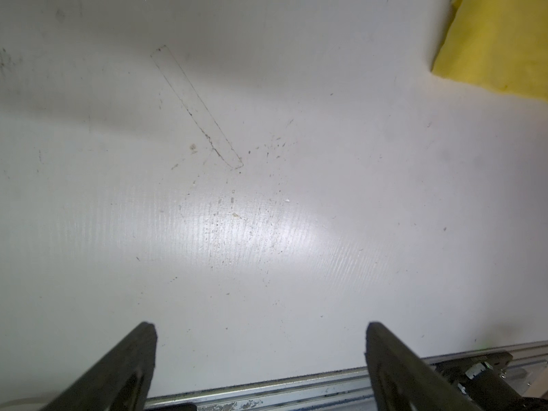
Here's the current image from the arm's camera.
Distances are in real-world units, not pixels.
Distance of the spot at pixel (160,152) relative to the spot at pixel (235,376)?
about 259 mm
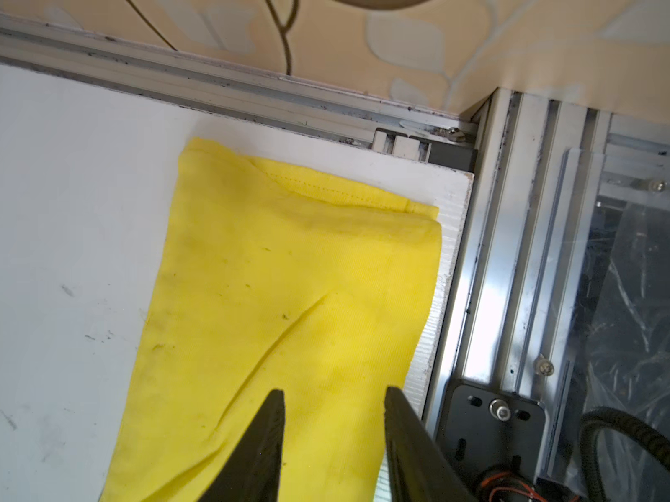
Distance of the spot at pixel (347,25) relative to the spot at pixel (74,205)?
about 269 mm
